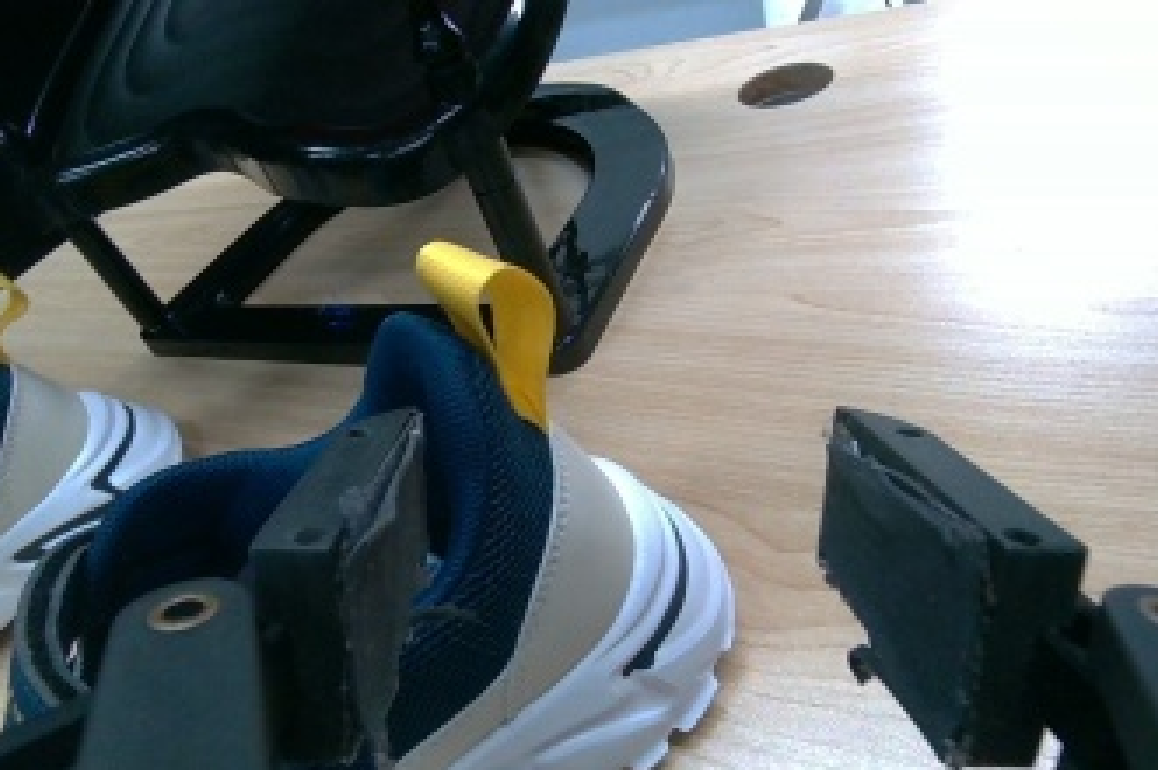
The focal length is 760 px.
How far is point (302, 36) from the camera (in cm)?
28.3
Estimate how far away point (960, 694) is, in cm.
7.4
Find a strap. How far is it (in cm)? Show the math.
Position in the image: (470, 281)
Opposite edges: (475, 344), (545, 292)
Apparent span = sqrt((545 - 475)^2 + (344 - 292)^2) = 87 px
Real span: about 1.6 cm
Depth = focal length * real span / apparent span = 760 * 1.6 / 87 = 14.0 cm
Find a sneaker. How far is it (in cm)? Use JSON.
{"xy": [558, 663], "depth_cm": 15.4}
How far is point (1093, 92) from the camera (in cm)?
31.2
